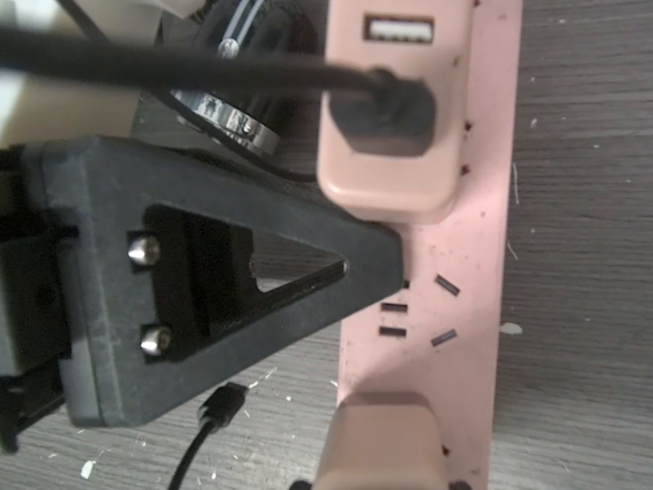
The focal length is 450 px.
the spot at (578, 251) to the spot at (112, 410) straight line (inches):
6.3
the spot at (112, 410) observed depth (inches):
4.5
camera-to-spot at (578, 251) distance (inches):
6.4
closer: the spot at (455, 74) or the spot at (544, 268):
spot at (455, 74)
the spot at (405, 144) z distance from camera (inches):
3.5
